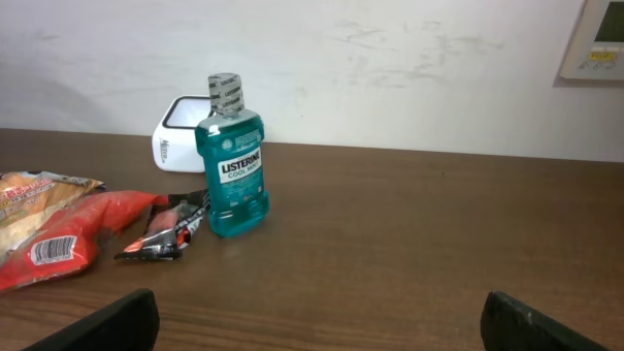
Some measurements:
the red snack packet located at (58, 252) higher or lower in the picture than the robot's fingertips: higher
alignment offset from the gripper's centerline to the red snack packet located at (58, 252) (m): 0.230 to the left; 0.104 down
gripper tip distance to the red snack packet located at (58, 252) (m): 0.302
